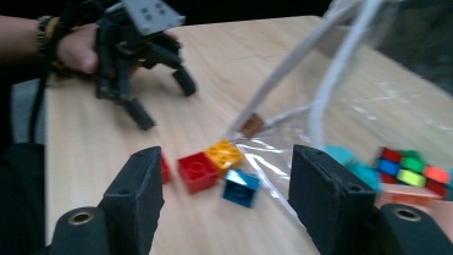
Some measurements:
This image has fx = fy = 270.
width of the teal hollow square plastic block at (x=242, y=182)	2.9 centimetres
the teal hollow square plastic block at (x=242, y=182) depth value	24.0 centimetres
